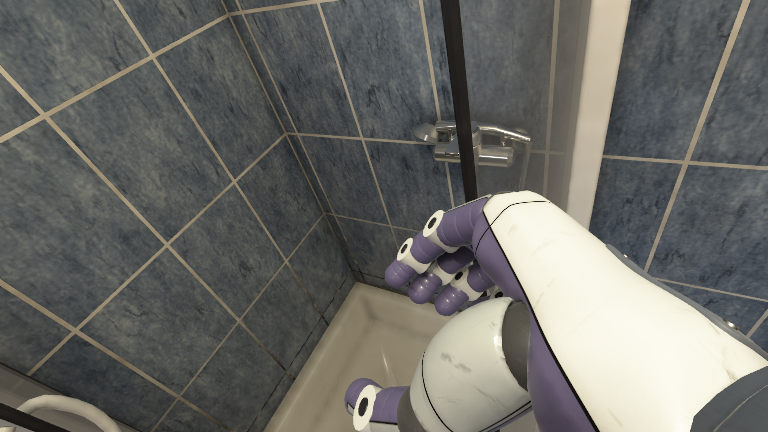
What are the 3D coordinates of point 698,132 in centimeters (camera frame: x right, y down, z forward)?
(52.7, -14.0, 62.5)

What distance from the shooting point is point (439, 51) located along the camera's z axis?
0.731 meters

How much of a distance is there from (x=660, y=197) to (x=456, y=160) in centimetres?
40.3

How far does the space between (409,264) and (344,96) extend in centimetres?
80.3

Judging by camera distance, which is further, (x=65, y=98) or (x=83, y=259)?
(x=83, y=259)

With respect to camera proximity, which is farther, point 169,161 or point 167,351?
point 167,351

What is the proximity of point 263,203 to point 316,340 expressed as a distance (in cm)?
62.7

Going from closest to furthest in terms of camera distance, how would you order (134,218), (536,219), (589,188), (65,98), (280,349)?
(536,219) → (589,188) → (65,98) → (134,218) → (280,349)

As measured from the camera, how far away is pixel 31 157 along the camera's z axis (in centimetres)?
63.5

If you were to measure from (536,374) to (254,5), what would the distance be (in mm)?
988

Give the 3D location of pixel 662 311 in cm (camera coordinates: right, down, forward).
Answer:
(5.3, 1.8, 7.1)

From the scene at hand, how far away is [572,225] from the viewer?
10.9cm

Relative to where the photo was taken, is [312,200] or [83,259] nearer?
[83,259]

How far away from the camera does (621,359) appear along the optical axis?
0.220ft

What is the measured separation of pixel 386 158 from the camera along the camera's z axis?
1.009 metres

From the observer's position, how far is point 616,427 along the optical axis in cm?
6.2

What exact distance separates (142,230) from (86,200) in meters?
0.124

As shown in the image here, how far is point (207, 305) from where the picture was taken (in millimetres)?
987

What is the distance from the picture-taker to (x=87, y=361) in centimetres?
76.0

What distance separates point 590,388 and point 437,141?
774 millimetres

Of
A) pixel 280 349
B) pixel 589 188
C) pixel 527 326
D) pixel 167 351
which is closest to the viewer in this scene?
pixel 527 326

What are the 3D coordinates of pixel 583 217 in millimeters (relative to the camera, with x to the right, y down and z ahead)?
(241, 2, 450)

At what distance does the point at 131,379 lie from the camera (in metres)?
0.844
